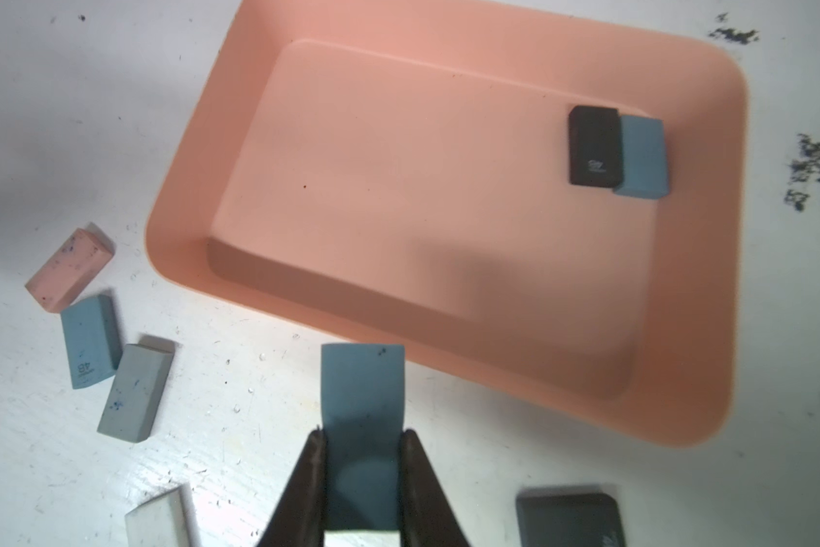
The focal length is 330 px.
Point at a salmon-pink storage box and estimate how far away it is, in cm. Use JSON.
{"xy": [706, 223], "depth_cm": 16.4}
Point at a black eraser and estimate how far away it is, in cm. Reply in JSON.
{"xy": [596, 146], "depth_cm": 18.8}
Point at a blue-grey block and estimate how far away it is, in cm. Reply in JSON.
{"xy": [363, 401], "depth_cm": 9.3}
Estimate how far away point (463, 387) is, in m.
0.177
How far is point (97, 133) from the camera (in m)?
0.229
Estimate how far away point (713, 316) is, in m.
0.149
